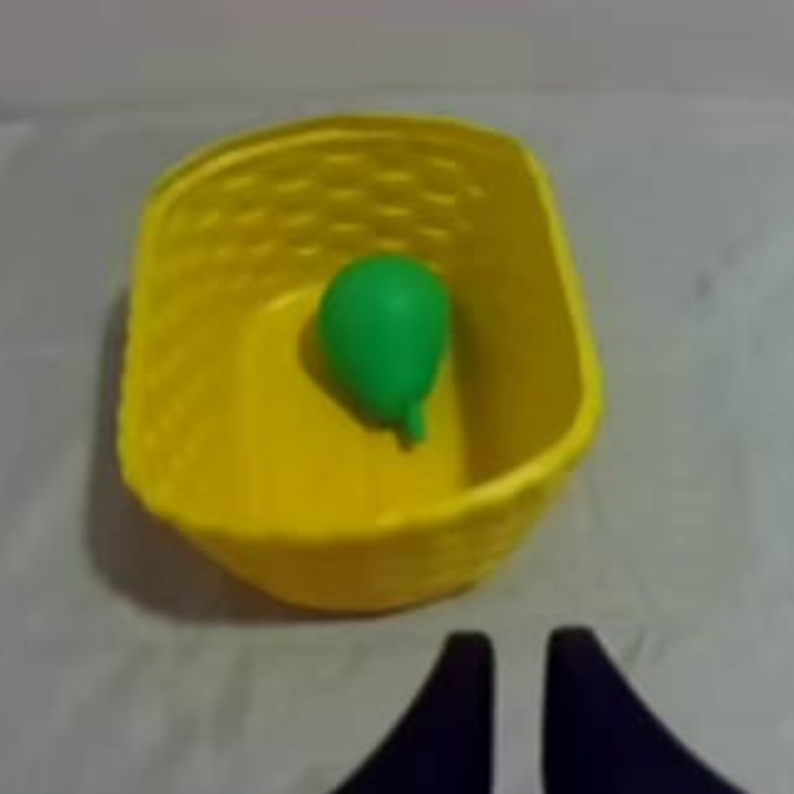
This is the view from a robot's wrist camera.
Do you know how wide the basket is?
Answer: 196 mm
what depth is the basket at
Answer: 335 mm
